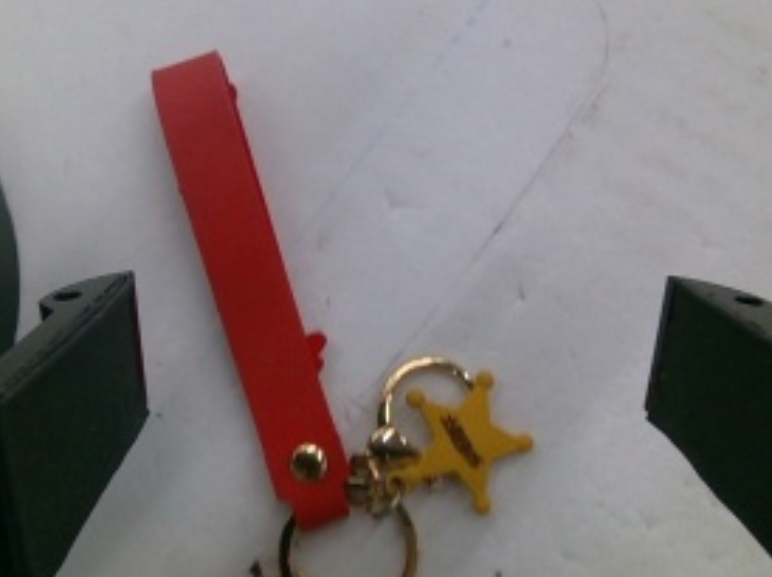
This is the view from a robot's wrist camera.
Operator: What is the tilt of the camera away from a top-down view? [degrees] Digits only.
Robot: 11
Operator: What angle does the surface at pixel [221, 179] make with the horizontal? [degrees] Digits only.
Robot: 7
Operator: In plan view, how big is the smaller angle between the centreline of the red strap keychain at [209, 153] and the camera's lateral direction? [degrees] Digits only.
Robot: 70
